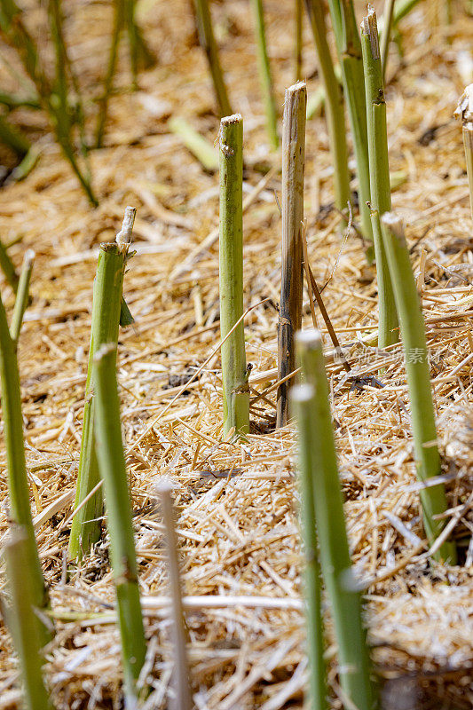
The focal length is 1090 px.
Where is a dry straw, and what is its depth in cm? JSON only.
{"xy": [290, 236], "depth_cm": 60.3}
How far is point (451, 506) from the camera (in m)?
0.535
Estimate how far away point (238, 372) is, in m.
0.620
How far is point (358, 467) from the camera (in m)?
0.571
